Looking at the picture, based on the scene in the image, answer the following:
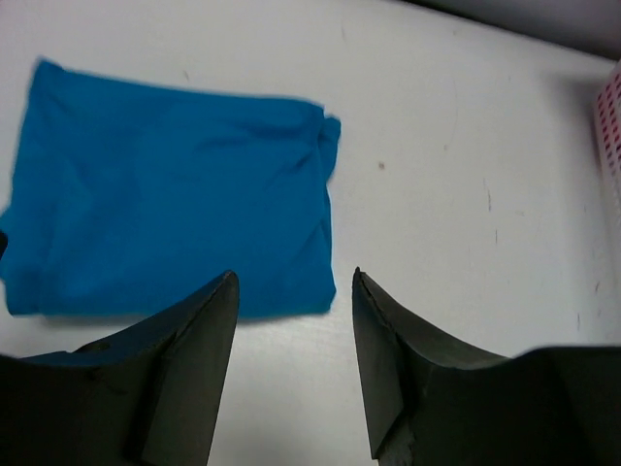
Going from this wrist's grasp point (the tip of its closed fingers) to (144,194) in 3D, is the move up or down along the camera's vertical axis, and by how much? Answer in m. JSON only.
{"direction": "up", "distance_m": 0.049}

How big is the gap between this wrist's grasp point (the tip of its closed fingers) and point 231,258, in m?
0.13

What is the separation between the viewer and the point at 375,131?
14.71 inches

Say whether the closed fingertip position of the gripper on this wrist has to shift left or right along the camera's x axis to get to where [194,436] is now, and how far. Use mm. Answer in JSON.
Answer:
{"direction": "left", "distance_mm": 22}

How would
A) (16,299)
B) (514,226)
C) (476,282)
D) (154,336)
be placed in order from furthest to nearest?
1. (514,226)
2. (476,282)
3. (16,299)
4. (154,336)

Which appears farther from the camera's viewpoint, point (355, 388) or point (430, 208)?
point (430, 208)

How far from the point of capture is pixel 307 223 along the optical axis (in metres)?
0.29

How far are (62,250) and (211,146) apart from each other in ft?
0.43

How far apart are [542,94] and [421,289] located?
10.92 inches

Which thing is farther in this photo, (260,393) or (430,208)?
(430,208)

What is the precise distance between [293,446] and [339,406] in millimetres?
44

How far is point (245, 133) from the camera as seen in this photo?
0.31 meters

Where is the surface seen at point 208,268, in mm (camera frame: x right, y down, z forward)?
(-71, 21, 264)

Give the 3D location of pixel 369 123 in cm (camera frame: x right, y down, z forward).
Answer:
(5.8, -11.4, 37.6)

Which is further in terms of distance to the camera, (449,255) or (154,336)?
(449,255)

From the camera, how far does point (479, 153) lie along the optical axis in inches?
15.11

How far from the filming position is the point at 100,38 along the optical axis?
1.186 feet

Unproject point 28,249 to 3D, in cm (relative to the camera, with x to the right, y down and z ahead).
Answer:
(-18.5, 0.7, 24.7)

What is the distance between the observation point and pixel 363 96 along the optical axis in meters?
0.39

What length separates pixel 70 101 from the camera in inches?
11.57

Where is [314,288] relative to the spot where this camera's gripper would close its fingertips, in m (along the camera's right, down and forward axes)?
(0.009, 0.021, 0.134)

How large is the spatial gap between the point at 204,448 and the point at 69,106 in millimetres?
295

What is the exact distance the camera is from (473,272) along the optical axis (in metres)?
0.34

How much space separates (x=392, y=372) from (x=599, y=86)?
0.52 meters

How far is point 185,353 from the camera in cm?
8.6

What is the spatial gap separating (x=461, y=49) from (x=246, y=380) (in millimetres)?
410

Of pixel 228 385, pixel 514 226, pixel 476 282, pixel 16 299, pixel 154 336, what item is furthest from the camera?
pixel 514 226
